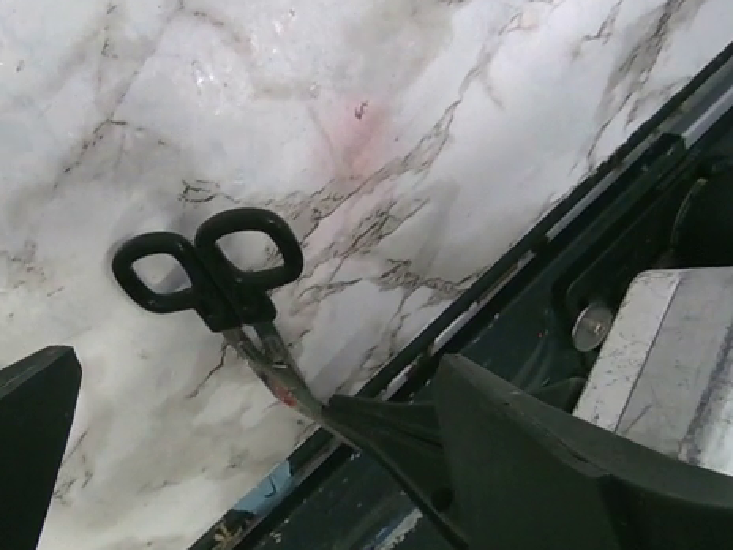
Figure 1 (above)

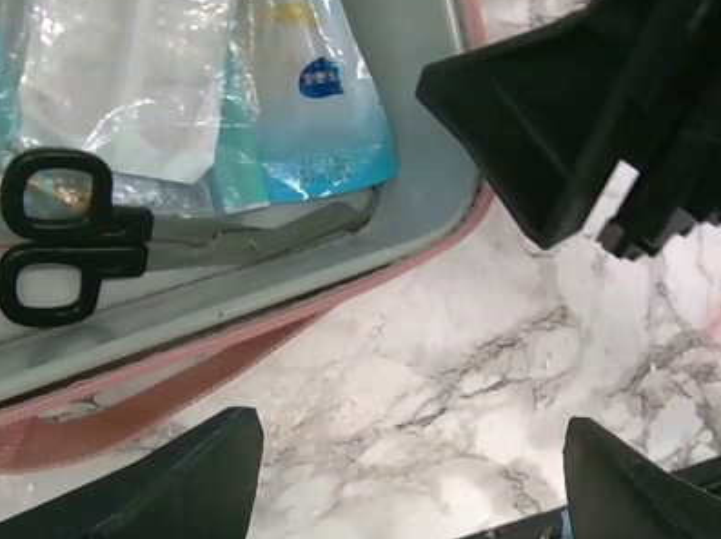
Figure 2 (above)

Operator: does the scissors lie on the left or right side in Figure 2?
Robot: left
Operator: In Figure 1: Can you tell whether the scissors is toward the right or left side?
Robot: left
